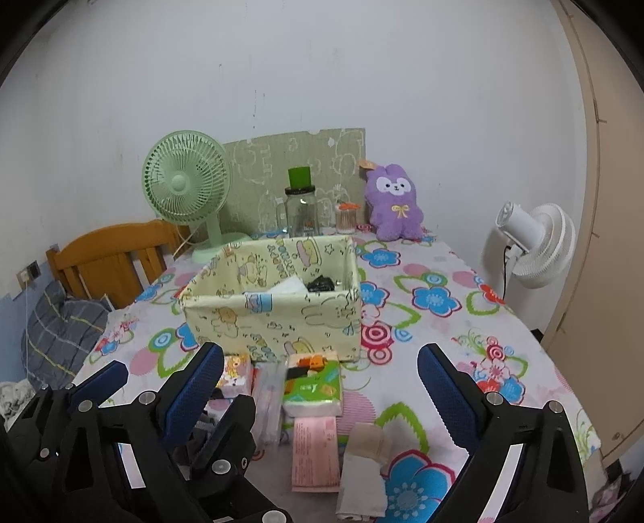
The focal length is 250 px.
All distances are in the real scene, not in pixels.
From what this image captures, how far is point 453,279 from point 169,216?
60.6 cm

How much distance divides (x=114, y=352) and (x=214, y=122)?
62.6 cm

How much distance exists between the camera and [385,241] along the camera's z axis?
23.05 inches

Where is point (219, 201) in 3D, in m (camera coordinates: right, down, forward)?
(-0.223, -0.133, 0.501)

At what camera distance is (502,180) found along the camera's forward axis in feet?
2.16

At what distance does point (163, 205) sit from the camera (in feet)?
1.51

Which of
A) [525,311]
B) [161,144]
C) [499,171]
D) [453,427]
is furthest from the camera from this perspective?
[525,311]

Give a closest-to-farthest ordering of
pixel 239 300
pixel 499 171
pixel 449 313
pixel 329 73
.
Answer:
pixel 239 300
pixel 449 313
pixel 329 73
pixel 499 171

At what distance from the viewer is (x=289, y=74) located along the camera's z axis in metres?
0.54

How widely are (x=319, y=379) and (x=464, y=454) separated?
0.16 meters

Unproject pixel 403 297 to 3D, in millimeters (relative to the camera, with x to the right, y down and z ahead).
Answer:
(128, 55, 371)

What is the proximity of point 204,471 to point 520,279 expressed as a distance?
0.84m

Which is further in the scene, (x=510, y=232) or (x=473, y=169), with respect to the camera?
(x=473, y=169)

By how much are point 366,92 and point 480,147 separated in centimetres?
39.9

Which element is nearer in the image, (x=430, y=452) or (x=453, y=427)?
(x=453, y=427)

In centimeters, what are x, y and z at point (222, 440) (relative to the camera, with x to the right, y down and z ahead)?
(-3.9, 6.8, 7.2)

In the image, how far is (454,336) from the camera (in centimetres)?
28.2

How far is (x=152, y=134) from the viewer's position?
22.58 inches

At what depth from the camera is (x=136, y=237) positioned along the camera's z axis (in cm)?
67.9

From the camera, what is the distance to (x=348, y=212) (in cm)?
62.1

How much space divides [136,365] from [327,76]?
76.9 cm

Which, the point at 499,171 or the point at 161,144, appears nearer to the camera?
the point at 161,144

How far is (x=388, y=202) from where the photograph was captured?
579 mm
